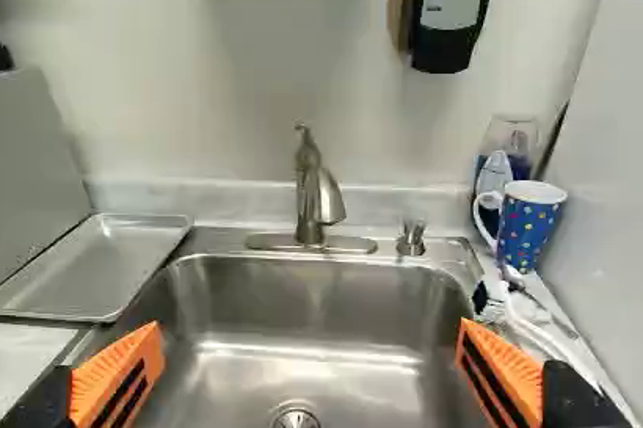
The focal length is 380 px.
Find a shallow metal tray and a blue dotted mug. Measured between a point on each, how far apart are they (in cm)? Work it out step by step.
Shallow metal tray: pixel (88, 278), depth ≈ 66.2 cm
Blue dotted mug: pixel (530, 203), depth ≈ 56.8 cm
Offset across the image ≈ 73.7 cm
Depth offset = 66.2 − 56.8 = 9.4 cm
Distance = √(offset across the image² + depth offset²) = √(73.7² + 9.4²) = 74.3 cm
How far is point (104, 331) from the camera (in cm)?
55.0
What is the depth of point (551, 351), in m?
0.482
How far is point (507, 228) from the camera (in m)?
0.616
